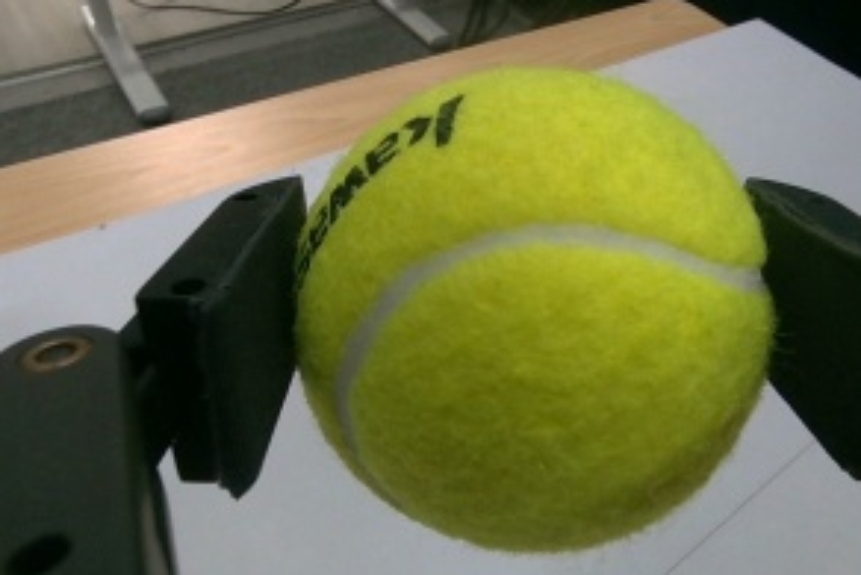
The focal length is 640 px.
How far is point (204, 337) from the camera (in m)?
0.074
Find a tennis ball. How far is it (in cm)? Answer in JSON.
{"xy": [535, 325], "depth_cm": 7.3}
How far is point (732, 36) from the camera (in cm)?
59.3
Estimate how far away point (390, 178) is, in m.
0.083
